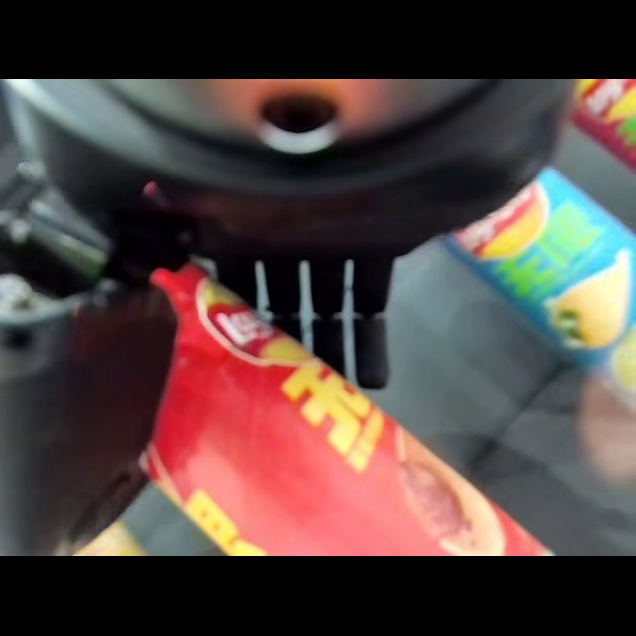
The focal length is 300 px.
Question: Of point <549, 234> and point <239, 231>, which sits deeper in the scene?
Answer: point <549, 234>

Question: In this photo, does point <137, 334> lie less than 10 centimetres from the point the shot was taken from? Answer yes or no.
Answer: yes

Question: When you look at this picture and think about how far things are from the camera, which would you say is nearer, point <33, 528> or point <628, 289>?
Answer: point <33, 528>

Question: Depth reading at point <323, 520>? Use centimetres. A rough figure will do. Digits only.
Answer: 7

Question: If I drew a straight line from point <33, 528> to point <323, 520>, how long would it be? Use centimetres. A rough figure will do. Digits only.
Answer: 6

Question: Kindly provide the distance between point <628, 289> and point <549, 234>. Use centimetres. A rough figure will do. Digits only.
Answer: 4

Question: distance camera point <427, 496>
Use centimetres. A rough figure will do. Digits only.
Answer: 8

